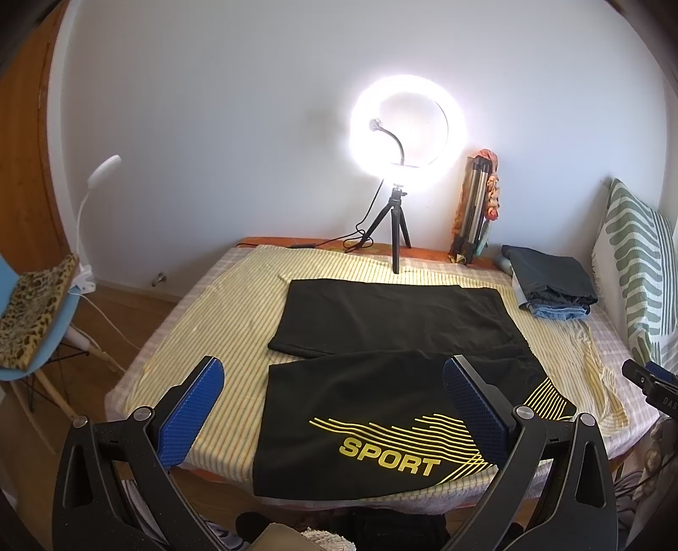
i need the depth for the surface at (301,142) About 60.2 cm
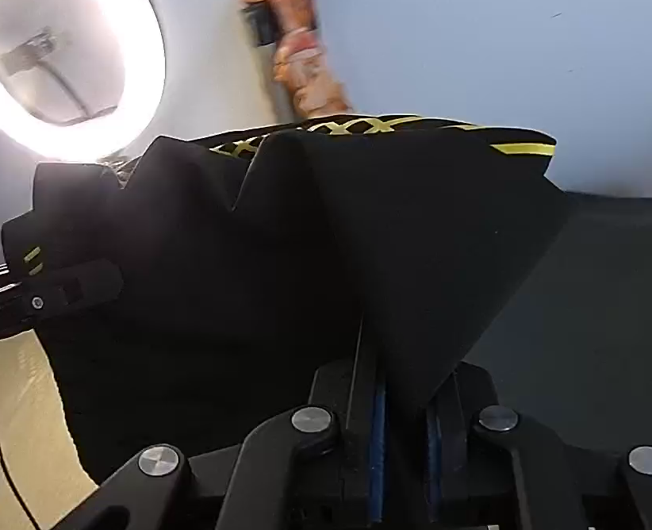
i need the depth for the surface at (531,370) About 27.7 cm
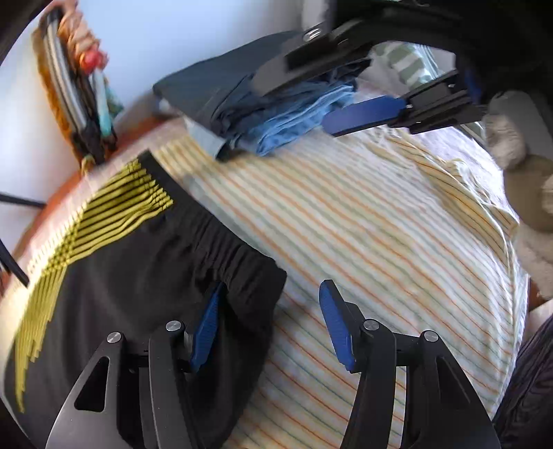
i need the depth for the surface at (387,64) About 31.2 cm
